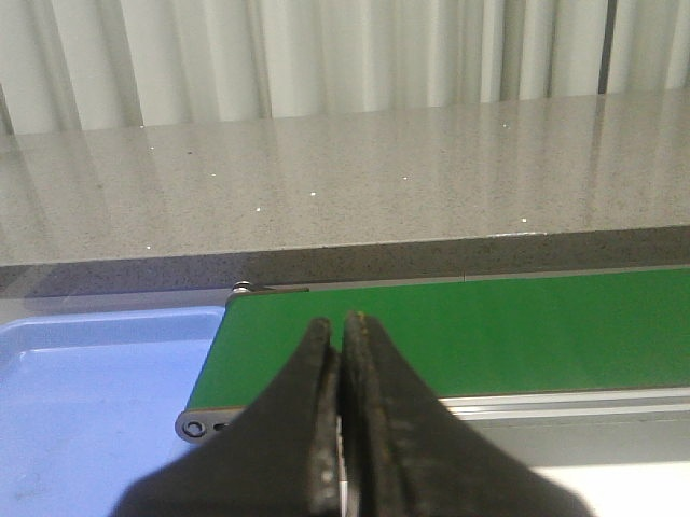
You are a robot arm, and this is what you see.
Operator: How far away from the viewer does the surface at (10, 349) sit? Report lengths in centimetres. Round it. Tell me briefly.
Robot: The camera depth at the surface at (10, 349) is 56cm.
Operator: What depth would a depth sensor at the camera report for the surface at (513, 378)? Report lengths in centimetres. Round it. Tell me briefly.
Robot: The depth of the surface at (513, 378) is 37cm.
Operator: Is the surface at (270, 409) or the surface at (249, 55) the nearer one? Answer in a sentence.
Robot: Checking the surface at (270, 409) against the surface at (249, 55), the one with less depth is the surface at (270, 409).
